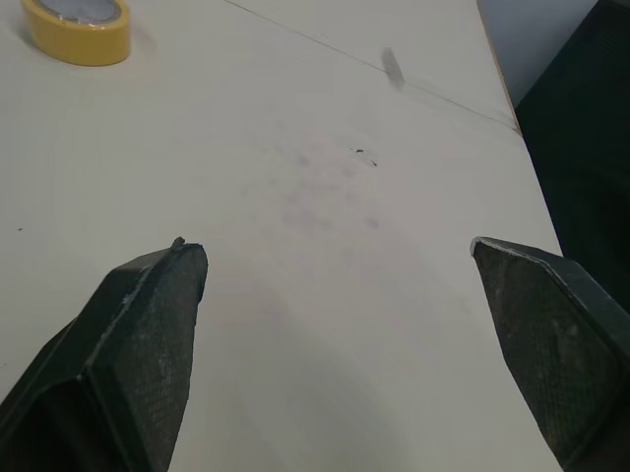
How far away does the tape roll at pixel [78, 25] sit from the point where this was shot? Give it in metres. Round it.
Close to 0.20 metres.
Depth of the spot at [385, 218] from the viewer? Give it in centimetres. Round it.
21 centimetres.
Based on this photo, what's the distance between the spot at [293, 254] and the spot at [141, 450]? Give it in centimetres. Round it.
Approximately 12 centimetres.
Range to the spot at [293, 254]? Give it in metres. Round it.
The depth is 0.18 metres.
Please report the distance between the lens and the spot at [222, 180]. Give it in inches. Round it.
Around 8 inches.
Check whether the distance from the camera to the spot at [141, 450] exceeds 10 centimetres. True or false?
False
